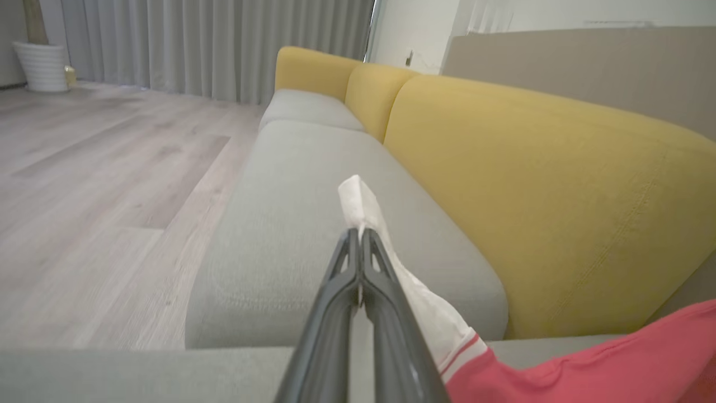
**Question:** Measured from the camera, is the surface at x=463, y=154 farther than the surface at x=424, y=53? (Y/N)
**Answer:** N

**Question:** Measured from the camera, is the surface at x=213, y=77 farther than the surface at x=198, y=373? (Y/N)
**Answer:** Y

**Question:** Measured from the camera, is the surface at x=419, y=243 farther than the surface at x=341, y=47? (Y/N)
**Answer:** N

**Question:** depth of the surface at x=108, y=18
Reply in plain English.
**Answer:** Roughly 2.53 m.

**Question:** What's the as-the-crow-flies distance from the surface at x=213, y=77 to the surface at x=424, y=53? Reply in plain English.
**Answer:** Approximately 2.41 m.

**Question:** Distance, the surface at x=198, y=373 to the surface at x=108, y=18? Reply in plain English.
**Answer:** About 3.86 m apart.

